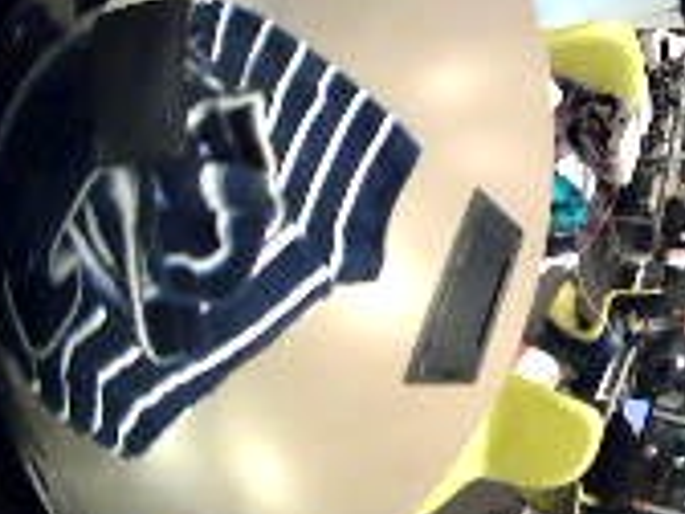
Do you think the spot at pixel [487, 287] or the spot at pixel [262, 365] is closer to the camera? Format: JSON
=> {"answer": "spot at pixel [262, 365]"}
Find the real distance, not the image one, between the spot at pixel [258, 348] and the spot at pixel [377, 369]. Give it in millimeters. Format: JSON
=> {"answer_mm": 149}
Distance of the spot at pixel [540, 63] relative to the spot at pixel [682, 63]? Give it in millimeters. Format: JSON
=> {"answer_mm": 5249}
From where this photo was taken, how far away is the spot at pixel [369, 279]? Give it in millimeters. Format: JSON
=> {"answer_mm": 237}
Between the spot at pixel [682, 63] and the spot at pixel [258, 348], which is at greater depth? Format: JSON
=> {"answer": "spot at pixel [682, 63]"}
